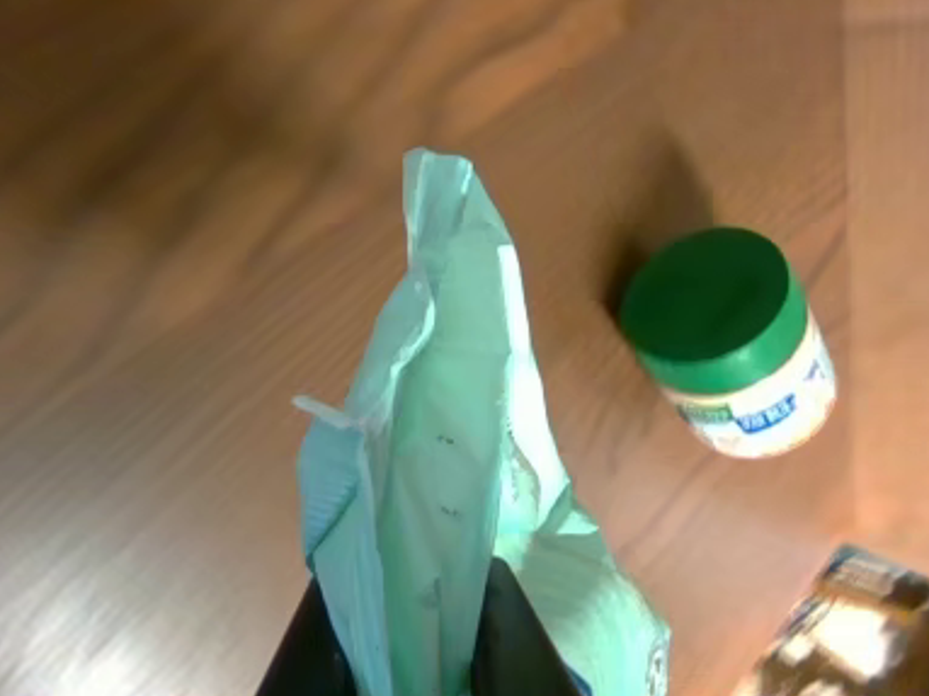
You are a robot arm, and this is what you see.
Question: In the camera view, does sliding the green-lidded jar toward the pale green pouch mean moving it right or left?
Answer: Left.

Question: To set a cup at the far right of the pair in the image, next to which object should it go, the green-lidded jar or the pale green pouch?
Answer: The green-lidded jar.

Question: If the pale green pouch were moved to exactly where the green-lidded jar is, would it look bigger in the photo?
Answer: No.

